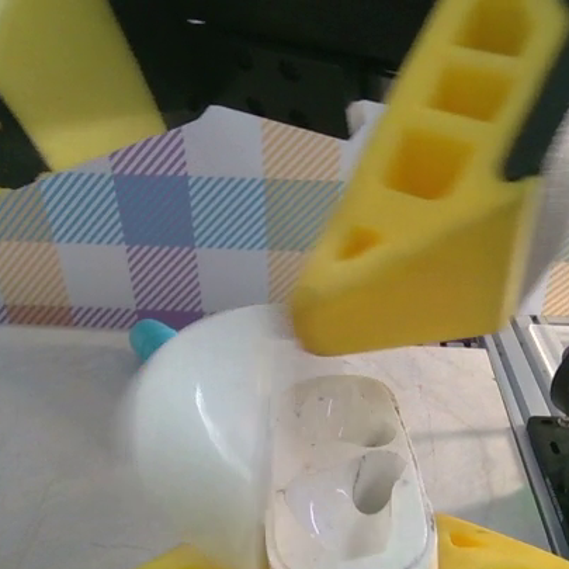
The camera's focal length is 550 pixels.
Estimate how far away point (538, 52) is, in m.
0.074
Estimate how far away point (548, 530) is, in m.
0.419
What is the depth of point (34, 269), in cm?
69.6
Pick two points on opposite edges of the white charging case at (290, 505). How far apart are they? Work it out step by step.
Real span ≈ 3.3 cm
Edges: (220, 567), (398, 412)
Apparent span = √((398 − 220)² + (567 − 412)²) = 236 px
